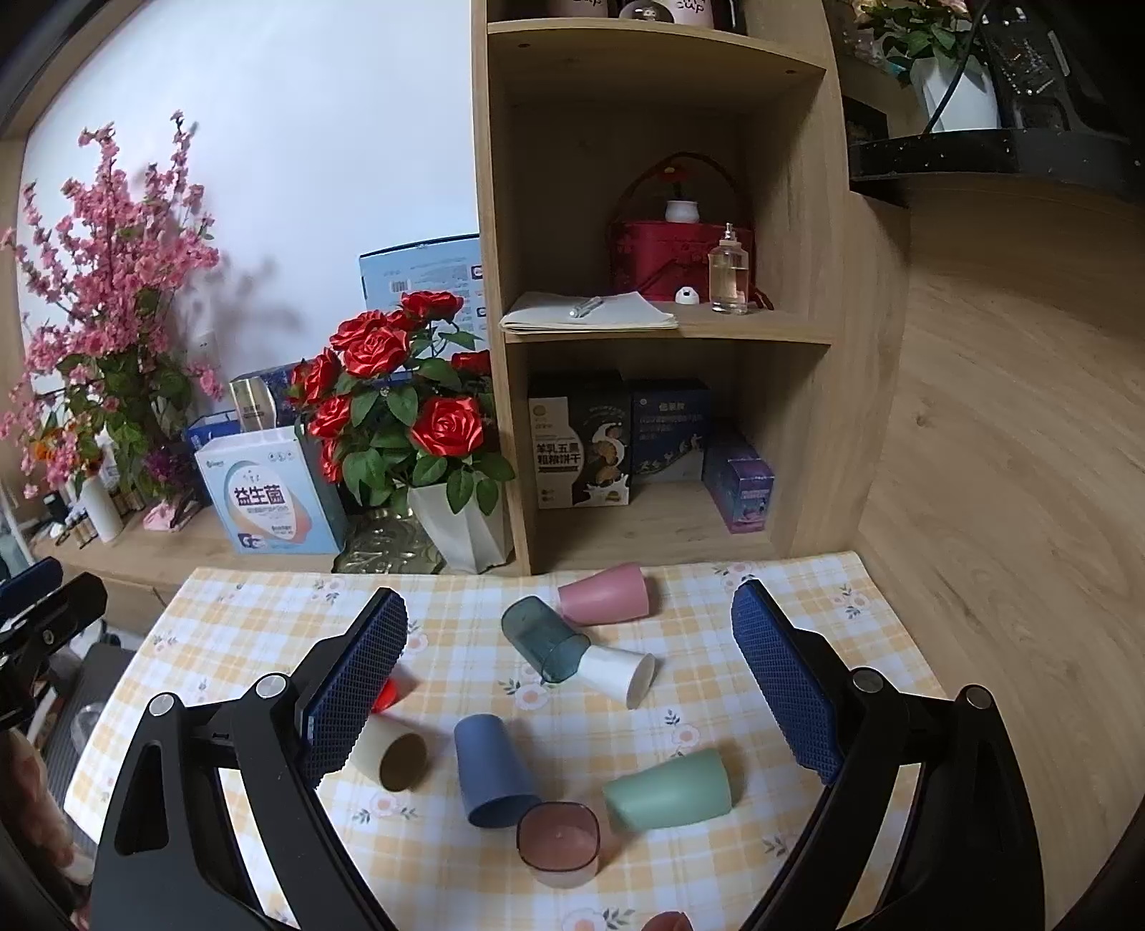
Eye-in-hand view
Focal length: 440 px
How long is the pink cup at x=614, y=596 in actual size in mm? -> About 108 mm.
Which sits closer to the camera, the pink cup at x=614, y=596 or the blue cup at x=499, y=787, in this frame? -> It looks like the blue cup is nearer.
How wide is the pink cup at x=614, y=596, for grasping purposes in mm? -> It's about 65 mm across.
